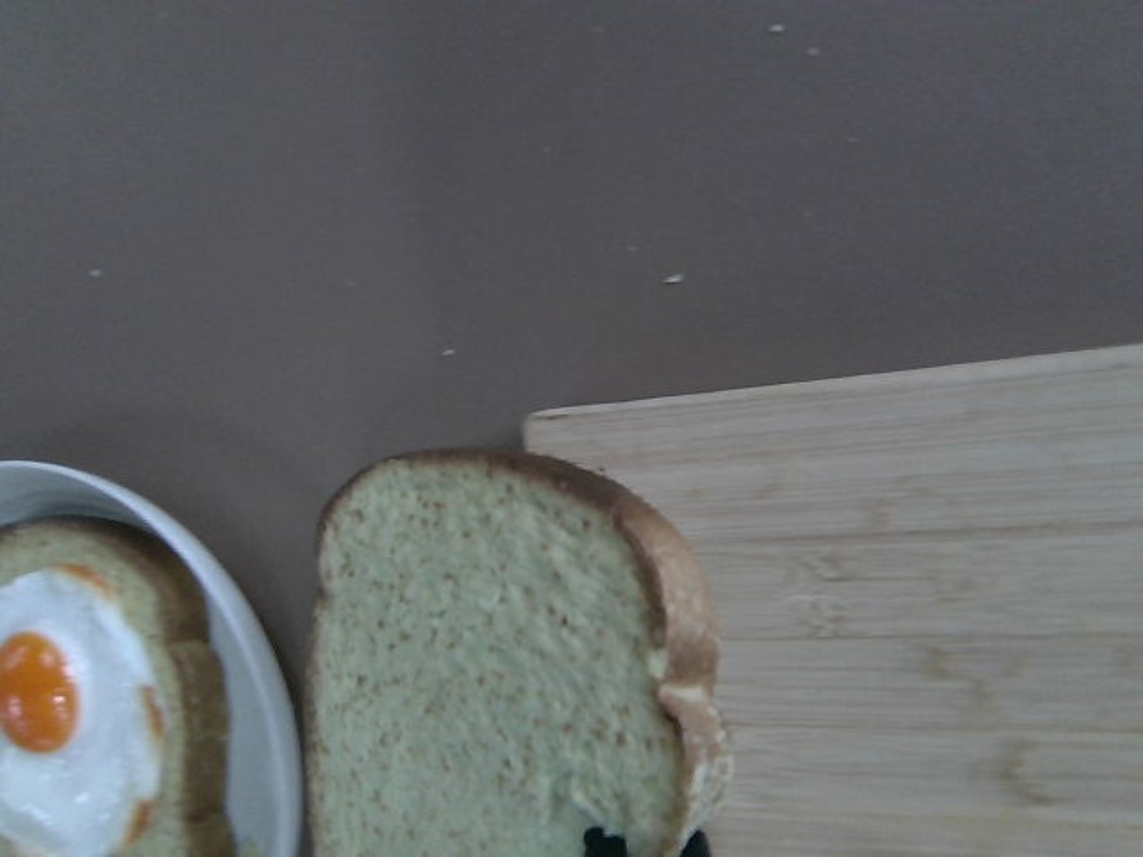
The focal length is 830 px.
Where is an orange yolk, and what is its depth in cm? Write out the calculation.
Pixel: (38, 688)
Endpoints: (39, 636), (39, 752)
Span in pixels = 752 - 636 = 116 px
True span ≈ 3.9 cm
Depth = focal length · true span / span in pixels = 830 · 3.9 / 116 = 27.9 cm
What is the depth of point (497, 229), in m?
0.248
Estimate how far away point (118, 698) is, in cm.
27.0
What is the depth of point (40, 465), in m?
0.275
